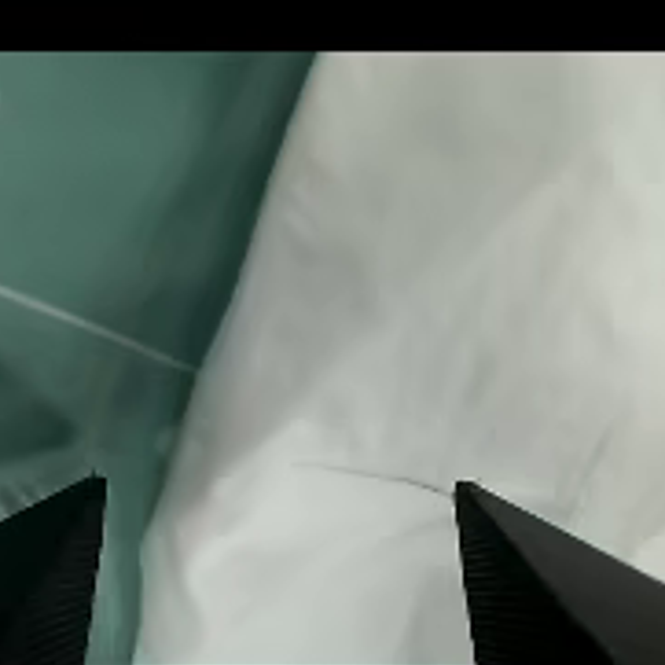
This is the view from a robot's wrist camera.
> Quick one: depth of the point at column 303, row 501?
25.0 centimetres
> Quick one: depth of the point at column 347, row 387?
24.1 centimetres
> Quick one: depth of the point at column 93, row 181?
15.1 centimetres
